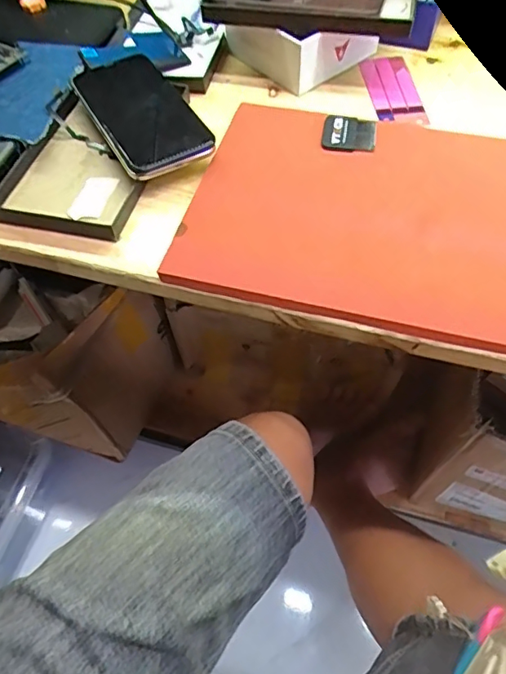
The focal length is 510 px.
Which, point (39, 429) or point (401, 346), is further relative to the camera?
point (39, 429)

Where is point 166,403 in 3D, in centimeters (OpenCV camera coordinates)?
(-15.0, 11.6, 89.8)

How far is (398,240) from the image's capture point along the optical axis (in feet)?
1.148

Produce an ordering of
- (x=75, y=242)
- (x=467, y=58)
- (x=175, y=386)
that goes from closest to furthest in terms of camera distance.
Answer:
(x=75, y=242), (x=467, y=58), (x=175, y=386)

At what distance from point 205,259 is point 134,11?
1.002ft

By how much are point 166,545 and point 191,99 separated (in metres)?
0.351

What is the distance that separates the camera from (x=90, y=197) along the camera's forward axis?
38.4cm

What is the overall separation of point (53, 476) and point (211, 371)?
32.8 centimetres

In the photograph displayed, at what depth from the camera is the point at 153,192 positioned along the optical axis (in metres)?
0.382

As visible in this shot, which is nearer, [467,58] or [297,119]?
[297,119]

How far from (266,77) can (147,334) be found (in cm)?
44.9

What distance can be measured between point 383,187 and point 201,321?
18.89 inches

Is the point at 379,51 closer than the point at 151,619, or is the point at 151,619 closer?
the point at 151,619

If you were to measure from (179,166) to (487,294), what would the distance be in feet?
0.768

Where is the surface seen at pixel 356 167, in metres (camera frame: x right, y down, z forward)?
(0.077, -0.126, 0.383)

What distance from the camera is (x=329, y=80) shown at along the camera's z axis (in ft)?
1.465

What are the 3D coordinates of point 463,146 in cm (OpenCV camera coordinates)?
(16.2, -14.7, 39.6)

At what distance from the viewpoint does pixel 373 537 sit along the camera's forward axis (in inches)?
22.01

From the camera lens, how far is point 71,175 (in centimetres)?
39.0

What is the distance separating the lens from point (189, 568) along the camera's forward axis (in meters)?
0.349

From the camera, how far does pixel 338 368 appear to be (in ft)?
2.641

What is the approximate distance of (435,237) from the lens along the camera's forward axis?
349 mm

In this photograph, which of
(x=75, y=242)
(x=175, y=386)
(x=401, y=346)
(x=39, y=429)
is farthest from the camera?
(x=175, y=386)
